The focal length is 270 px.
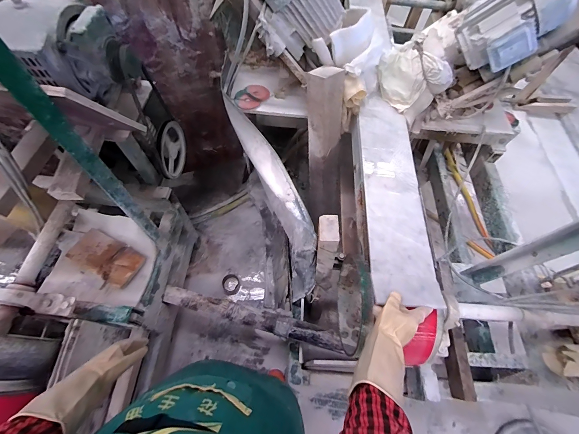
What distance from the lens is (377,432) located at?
13.39 inches

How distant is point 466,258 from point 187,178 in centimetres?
146.7

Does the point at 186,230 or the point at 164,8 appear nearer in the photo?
the point at 164,8

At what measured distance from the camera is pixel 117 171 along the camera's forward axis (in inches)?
34.19

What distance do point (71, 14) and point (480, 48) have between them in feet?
3.343

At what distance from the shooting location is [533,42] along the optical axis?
2.197 ft

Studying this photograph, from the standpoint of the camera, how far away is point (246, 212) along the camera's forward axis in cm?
146.4

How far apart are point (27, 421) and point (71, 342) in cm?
35.1

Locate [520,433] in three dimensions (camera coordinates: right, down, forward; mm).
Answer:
(944, 885, 1099)

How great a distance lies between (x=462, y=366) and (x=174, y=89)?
1.404 meters

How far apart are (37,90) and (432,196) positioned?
167.4 centimetres

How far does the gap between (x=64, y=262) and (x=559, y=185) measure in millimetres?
2860

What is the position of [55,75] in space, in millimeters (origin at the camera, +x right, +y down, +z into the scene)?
(-548, -330, 630)

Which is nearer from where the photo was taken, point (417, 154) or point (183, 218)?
point (183, 218)

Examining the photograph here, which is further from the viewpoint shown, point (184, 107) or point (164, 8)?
point (184, 107)

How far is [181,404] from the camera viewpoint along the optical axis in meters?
0.360

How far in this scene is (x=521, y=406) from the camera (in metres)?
1.126

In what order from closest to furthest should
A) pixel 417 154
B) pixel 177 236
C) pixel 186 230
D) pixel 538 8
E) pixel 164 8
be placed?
pixel 538 8, pixel 164 8, pixel 177 236, pixel 186 230, pixel 417 154

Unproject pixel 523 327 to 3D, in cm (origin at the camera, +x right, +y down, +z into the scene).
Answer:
(81.9, 38.6, 94.1)

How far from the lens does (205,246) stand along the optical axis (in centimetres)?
138.3

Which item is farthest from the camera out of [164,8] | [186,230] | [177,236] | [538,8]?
[186,230]

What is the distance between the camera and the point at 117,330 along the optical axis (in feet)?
2.694

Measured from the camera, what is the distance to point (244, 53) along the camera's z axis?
808 mm
